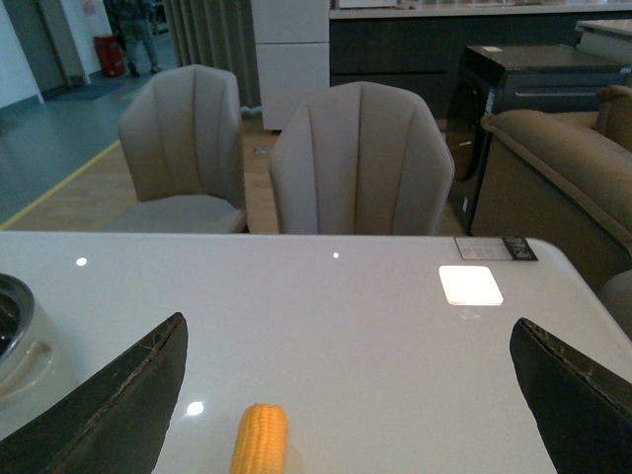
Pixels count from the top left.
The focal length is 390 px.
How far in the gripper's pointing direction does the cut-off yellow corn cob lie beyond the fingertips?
5.9 in
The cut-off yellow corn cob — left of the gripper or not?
yes
